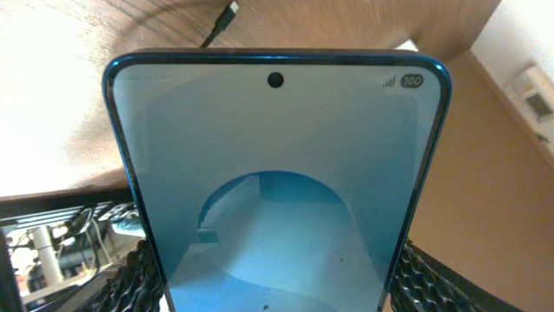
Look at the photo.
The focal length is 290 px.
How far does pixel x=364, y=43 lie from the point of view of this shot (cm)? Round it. Around 43 cm.
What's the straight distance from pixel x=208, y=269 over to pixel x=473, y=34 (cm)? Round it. 85 cm
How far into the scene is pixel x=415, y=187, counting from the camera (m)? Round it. About 0.07 m.
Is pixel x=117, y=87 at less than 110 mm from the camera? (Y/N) Y
